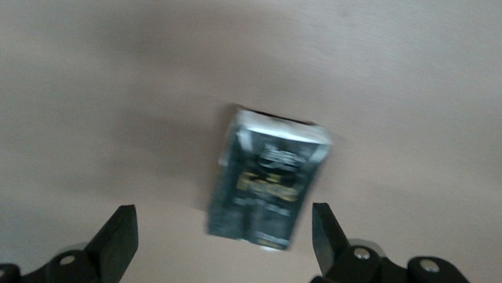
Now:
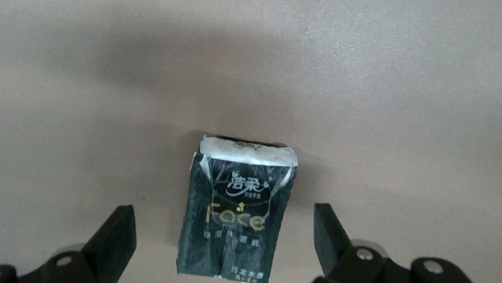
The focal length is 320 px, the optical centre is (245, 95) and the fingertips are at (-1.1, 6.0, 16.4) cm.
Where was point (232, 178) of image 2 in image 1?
[266, 150]
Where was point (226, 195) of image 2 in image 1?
[259, 166]
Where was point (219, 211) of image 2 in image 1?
[251, 180]
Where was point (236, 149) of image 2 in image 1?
[272, 124]
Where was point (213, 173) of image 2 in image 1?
[248, 144]
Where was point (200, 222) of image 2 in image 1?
[231, 188]
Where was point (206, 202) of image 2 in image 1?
[238, 171]
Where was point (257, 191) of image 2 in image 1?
[292, 164]
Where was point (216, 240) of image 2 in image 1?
[245, 206]
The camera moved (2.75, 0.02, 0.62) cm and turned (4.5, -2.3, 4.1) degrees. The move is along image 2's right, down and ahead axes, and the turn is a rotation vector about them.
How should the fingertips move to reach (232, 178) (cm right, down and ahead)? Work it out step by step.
Same point in image 1: (266, 150)
Lens distortion: small
Corrected for the turn = (266, 150) rotated by (-4.5, 2.3, -4.1) degrees = (284, 174)
Disparity in x = 284 - 232 = 52 px
Pixels from centre = 284 - 245 = 39 px
Depth = (focal length * move right - pixels from centre * move ahead) / disparity = (320 * 2.75 - 39 * 0.62) / 52 = (880 - 24.18) / 52 = 855.82 / 52 = 16.5 cm
Right of the camera = (x - centre x) * depth / focal length = (232 - 245) * 16.5 / 320 = -0.7 cm
Down from the camera = (y - centre y) * depth / focal length = (178 - 95) * 16.5 / 320 = 4.3 cm
Offset = (right, down, depth) - fingertips = (-0.7, 4.3, 16.5) - (-1.1, 6.0, 16.4) = (0.4, -1.7, 0.1) cm
Between the fingers? maybe
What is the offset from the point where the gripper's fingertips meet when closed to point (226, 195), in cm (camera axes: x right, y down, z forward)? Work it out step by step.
Same point in image 1: (259, 166)
Lens distortion: small
Corrected for the turn = (259, 166) rotated by (-4.5, 2.3, -4.1) degrees = (278, 191)
Disparity in x = 278 - 226 = 52 px
Pixels from centre = 278 - 245 = 33 px
Depth = (focal length * move right - pixels from centre * move ahead) / disparity = (320 * 2.75 - 33 * 0.62) / 52 = (880 - 20.46) / 52 = 859.54 / 52 = 16.5 cm
Right of the camera = (x - centre x) * depth / focal length = (226 - 245) * 16.5 / 320 = -1.0 cm
Down from the camera = (y - centre y) * depth / focal length = (195 - 95) * 16.5 / 320 = 5.2 cm
Offset = (right, down, depth) - fingertips = (-1.0, 5.2, 16.5) - (-1.1, 6.0, 16.4) = (0.1, -0.8, 0.1) cm
Between the fingers? yes
